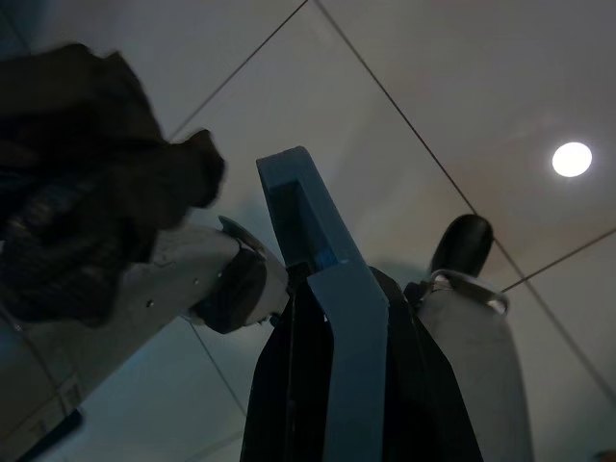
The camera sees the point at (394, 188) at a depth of 24.8 inches.
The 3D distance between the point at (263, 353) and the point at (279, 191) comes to 1.9 inches.
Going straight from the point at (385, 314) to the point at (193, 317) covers 11.2 inches.
